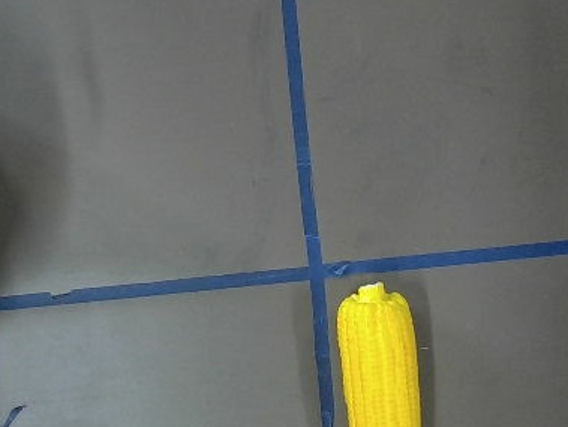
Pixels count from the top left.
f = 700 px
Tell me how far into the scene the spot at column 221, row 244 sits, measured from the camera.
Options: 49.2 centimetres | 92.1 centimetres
49.2 centimetres
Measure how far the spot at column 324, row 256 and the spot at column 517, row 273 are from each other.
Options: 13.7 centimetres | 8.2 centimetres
13.7 centimetres
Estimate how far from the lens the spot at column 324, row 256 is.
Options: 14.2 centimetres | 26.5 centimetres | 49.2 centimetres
49.2 centimetres
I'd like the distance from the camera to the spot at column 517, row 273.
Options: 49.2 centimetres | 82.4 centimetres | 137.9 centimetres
49.2 centimetres
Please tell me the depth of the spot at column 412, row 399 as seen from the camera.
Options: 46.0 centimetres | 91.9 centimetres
46.0 centimetres
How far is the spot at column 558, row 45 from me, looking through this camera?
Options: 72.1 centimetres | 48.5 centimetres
48.5 centimetres
